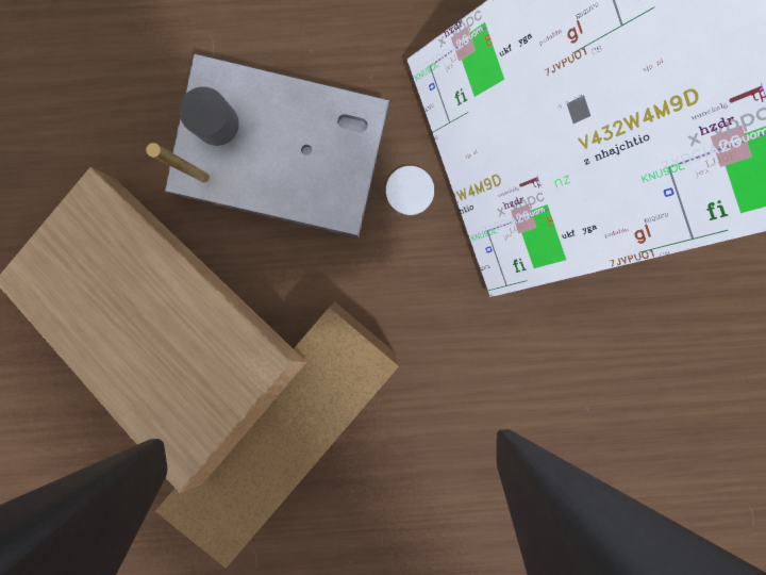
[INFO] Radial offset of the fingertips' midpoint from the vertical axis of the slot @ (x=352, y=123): 0.100 m
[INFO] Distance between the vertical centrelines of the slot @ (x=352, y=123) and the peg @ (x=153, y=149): 0.062 m
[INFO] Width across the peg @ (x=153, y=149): 0.004 m
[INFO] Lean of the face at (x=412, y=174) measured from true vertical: 90°
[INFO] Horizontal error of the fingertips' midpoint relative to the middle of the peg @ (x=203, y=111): 0.112 m
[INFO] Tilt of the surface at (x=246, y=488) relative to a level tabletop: 0°
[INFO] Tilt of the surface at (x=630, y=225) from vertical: 44°
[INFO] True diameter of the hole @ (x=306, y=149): 0.004 m
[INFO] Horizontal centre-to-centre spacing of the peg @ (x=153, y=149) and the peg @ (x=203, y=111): 0.021 m
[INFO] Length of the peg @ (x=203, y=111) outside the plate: 0.016 m
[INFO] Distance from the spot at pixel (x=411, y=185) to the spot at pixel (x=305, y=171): 0.044 m
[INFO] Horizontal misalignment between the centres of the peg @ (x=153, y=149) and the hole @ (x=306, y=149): 0.041 m
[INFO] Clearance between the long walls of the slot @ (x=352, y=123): 0.006 m
